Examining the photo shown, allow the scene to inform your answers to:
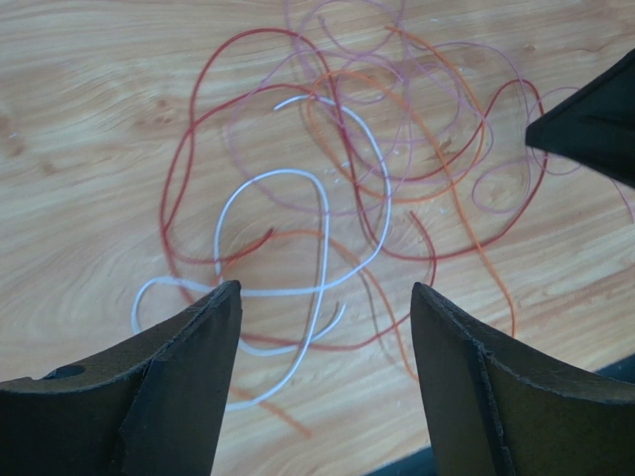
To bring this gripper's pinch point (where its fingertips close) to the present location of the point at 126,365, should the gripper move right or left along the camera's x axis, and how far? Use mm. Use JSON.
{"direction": "left", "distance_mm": 37}

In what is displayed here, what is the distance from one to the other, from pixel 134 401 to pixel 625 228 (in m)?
0.397

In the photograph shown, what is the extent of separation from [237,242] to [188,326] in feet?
0.603

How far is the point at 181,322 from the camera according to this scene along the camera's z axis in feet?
0.340

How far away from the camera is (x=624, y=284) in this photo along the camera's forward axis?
34.3 cm

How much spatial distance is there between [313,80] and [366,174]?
0.243ft

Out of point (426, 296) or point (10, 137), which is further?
point (10, 137)

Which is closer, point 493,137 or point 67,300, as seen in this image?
point 67,300

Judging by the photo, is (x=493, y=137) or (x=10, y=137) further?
(x=493, y=137)

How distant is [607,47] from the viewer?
344 mm

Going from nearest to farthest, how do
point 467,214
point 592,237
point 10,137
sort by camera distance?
point 10,137, point 467,214, point 592,237

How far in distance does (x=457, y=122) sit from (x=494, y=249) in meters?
0.099

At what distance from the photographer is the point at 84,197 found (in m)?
0.265

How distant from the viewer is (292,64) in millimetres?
292

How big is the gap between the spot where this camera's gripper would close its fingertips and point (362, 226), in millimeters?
156

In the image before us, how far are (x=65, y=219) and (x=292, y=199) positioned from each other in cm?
14.0

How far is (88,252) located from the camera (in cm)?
26.5

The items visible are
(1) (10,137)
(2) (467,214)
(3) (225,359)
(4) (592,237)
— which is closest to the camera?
(3) (225,359)

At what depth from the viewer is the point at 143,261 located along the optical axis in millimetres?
271

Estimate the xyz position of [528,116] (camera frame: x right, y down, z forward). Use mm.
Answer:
(164, -94, 328)

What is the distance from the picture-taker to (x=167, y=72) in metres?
0.276

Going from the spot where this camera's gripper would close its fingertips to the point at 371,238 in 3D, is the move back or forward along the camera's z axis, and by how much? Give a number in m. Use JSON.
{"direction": "forward", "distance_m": 0.152}

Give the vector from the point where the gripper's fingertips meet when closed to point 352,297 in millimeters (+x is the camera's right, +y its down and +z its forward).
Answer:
(21, 21, 148)

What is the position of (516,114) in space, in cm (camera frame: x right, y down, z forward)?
(15.4, -9.5, 32.6)

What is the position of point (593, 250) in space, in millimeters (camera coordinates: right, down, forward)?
(222, 10, 338)

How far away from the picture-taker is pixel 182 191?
27.6cm

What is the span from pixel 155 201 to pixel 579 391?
259 millimetres
